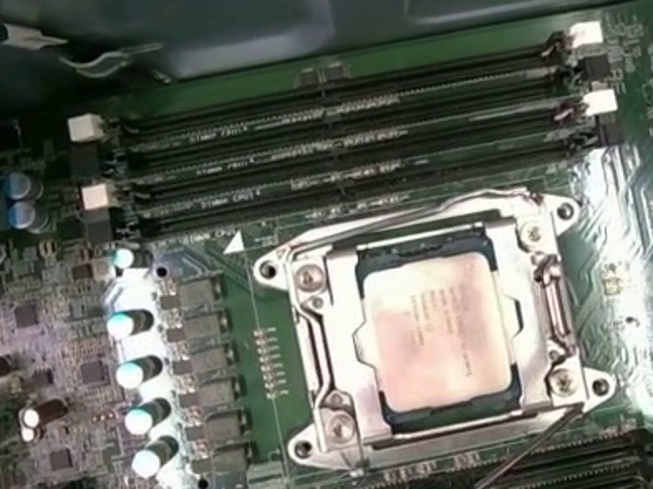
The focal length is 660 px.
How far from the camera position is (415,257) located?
0.197 m

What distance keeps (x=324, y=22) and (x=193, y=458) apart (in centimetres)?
13.6

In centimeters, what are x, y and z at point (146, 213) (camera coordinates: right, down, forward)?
(-5.4, -0.9, 20.7)

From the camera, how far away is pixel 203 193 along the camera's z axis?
0.675 ft

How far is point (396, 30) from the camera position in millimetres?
200

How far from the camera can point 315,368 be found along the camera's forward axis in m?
0.201

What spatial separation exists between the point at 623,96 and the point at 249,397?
151 mm

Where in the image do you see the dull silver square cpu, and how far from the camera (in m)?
(436, 335), 0.194 m

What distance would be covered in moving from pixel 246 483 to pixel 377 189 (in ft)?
0.322

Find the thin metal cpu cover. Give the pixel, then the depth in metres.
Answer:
(322, 343), 0.200 metres

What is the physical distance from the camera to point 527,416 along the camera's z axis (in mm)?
196

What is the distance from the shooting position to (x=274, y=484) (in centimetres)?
20.4

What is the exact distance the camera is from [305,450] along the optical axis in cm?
20.5

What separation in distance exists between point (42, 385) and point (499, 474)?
5.56 inches

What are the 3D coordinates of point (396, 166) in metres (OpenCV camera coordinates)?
(0.022, -0.024, 0.204)

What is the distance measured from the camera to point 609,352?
197mm
